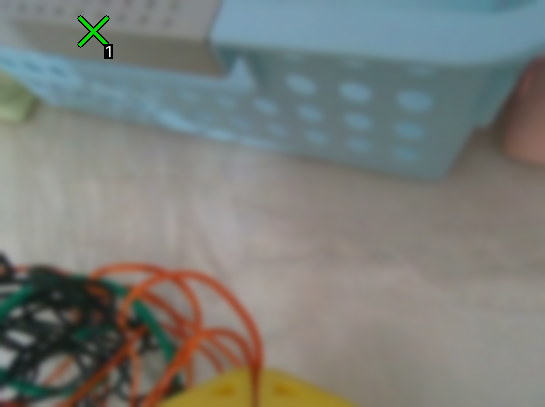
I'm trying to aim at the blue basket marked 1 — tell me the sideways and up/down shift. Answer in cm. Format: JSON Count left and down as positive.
{"left_cm": 4, "down_cm": -8}
